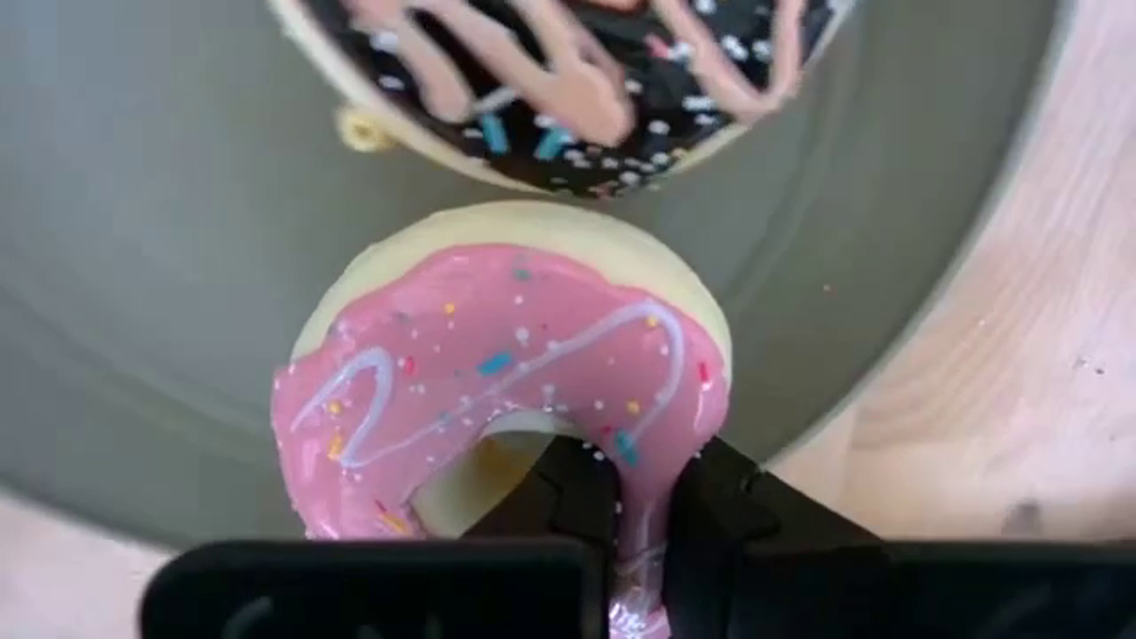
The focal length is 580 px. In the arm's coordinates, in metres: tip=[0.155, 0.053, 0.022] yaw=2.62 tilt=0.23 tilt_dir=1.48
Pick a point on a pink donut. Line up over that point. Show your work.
Pink donut: at (506, 384)
Going straight down, the gripper lands at: (603, 336)
Gap right in the picture ≈ -0.021 m
Gap up in the picture ≈ 0.024 m, ignoring height (the point only appears below the landing spot because of the viewpoint)
Picture right, in the arm's axes = (cos(yaw), sin(yaw)) = (cos(2.62), sin(2.62)) = (-0.867, 0.498)
Picture up, in the arm's axes = (-sin(yaw), cos(yaw)) = (-0.498, -0.867)
Move = gap right × picture right + gap up × picture up = -0.021 × (-0.867, 0.498) + 0.024 × (-0.498, -0.867) = (0.006, -0.031) m
Target = tip + move = (0.155, 0.053) + (0.006, -0.031) = (0.161, 0.022) m
Distance to move = √(0.006² + (-0.031)²) = 0.032 m
Lined up already (within 0.02 m)? 0.032 ≥ 0.02, so no
